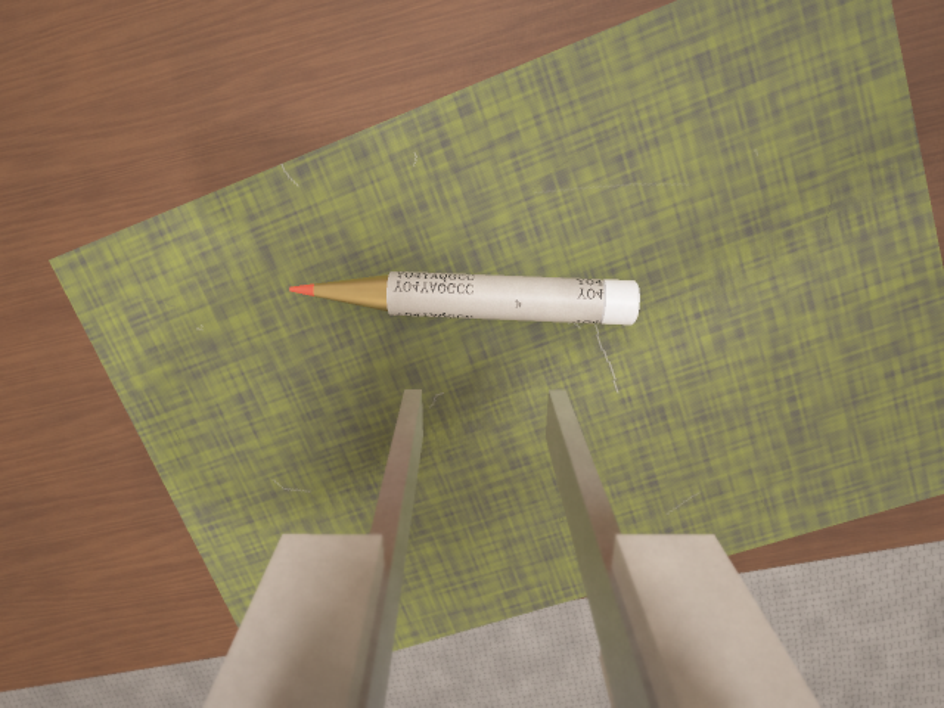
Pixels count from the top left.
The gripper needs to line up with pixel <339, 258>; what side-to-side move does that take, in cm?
5.9cm to the left
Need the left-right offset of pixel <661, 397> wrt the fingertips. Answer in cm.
8.2cm to the right
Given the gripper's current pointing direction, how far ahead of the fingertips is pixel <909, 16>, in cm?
11.3cm
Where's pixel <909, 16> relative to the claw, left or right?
right
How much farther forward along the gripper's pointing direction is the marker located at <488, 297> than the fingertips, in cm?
8.6cm
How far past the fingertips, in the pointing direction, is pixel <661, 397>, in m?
0.091m
